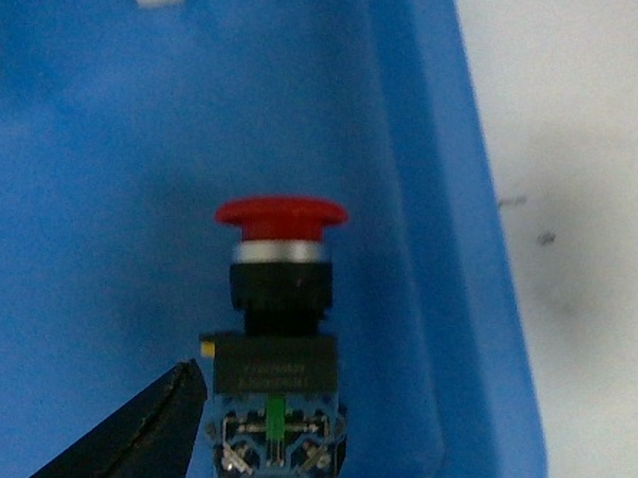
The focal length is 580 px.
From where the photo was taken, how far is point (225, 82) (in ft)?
0.65

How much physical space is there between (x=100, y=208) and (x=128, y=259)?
0.02 metres

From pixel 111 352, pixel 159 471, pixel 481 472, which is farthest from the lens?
pixel 111 352

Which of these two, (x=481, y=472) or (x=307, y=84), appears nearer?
(x=481, y=472)

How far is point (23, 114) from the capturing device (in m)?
0.20

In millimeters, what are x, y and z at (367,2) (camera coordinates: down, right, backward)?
(-82, 17, -199)

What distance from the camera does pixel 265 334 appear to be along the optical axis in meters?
0.15

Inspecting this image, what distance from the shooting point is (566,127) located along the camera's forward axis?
0.19 m

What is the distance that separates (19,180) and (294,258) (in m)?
0.10

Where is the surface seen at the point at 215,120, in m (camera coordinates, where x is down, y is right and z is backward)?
(-0.039, -0.034, -0.196)

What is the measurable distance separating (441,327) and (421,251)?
24 millimetres

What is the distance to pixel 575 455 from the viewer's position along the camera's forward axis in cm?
17.3

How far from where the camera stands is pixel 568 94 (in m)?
0.20

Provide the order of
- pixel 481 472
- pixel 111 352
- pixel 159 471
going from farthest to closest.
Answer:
pixel 111 352
pixel 481 472
pixel 159 471

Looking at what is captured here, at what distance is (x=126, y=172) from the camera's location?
195 millimetres

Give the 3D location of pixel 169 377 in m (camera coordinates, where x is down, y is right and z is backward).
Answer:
(0.022, -0.024, -0.094)

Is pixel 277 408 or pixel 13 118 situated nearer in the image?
pixel 277 408

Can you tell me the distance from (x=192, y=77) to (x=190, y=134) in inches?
0.81

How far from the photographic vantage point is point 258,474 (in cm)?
14.6

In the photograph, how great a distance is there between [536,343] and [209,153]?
123mm

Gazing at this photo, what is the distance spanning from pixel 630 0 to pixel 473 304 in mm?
138

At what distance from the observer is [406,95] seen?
0.589ft

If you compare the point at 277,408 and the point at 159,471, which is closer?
the point at 159,471
